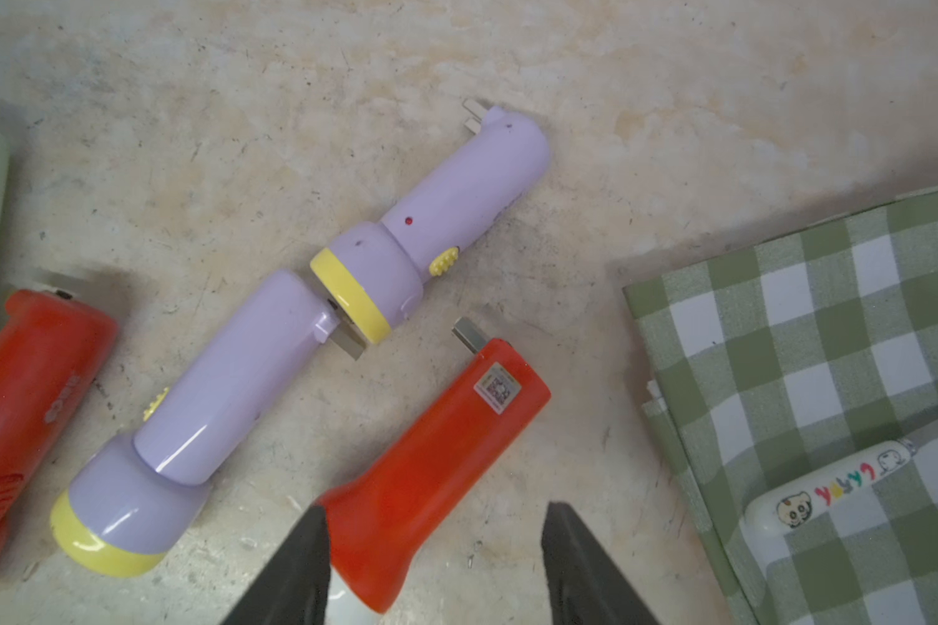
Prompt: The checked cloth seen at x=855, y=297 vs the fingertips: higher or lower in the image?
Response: higher

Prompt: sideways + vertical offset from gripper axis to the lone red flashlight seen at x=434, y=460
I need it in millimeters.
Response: 4 mm to the left, then 49 mm down

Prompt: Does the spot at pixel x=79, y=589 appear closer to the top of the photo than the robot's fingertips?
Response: no

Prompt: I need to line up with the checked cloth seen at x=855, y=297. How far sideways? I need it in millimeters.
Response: 190 mm to the right

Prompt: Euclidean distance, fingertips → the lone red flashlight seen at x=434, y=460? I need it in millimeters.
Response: around 75 mm

